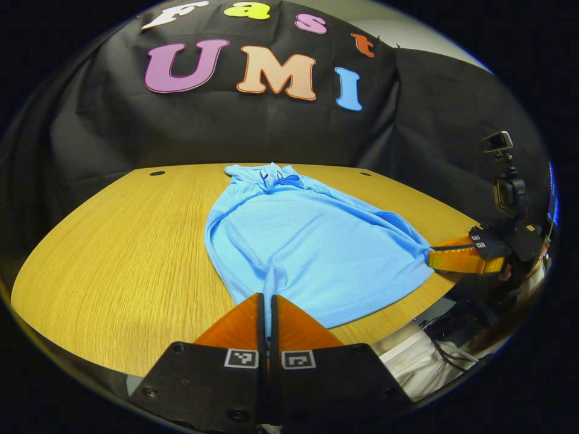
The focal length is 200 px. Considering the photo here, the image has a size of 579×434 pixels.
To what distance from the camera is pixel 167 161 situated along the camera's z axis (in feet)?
1.933

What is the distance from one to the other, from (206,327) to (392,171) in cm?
111.3

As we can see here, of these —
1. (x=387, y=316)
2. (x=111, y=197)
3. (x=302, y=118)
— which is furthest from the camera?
(x=302, y=118)

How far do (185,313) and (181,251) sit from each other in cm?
9.6

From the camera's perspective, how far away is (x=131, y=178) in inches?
17.67

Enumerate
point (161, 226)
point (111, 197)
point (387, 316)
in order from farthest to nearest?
point (111, 197)
point (161, 226)
point (387, 316)

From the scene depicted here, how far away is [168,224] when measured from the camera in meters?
0.247

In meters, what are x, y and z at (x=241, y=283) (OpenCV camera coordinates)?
(-0.044, 0.070, 0.167)

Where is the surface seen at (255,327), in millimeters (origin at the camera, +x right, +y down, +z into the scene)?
(-18, 73, 94)

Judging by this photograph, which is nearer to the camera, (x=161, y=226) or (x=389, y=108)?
(x=161, y=226)

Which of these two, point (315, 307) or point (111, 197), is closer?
point (315, 307)

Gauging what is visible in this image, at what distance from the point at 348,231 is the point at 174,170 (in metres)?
0.566

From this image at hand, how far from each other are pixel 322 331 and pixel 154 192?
1.432 feet

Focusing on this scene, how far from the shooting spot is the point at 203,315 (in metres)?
0.132

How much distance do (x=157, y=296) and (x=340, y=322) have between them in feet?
0.553

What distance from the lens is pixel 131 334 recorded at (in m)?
0.087

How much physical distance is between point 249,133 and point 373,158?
68.5cm

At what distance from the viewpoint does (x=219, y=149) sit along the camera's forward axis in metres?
0.654

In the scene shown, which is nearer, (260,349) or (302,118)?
(260,349)

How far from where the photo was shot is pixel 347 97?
72.5cm

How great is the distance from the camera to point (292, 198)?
0.378m

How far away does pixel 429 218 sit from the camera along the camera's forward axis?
41.6cm

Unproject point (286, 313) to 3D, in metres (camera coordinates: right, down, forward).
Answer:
(0.000, 0.073, 0.115)
